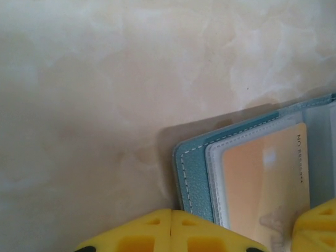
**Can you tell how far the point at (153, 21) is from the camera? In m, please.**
I'd estimate 0.085 metres.

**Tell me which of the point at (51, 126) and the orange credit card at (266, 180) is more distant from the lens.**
the orange credit card at (266, 180)

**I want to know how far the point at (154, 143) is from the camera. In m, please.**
Estimated at 0.089 metres.

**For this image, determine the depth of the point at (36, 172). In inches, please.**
The depth is 2.8 inches.

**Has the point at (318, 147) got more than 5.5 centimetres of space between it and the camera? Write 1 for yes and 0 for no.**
1

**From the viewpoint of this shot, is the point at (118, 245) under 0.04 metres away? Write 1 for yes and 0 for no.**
0

